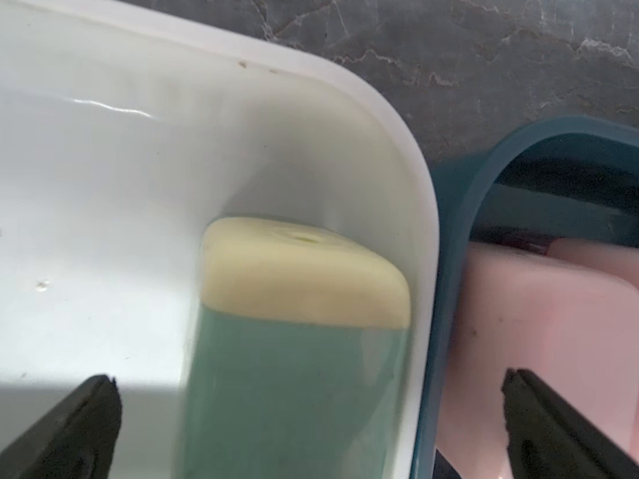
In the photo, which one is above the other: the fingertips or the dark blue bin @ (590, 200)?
In the photo, the dark blue bin @ (590, 200) is above the fingertips.

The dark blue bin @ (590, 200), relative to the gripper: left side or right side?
I'm going with right.

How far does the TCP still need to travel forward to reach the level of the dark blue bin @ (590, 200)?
12.3cm along the approach axis.

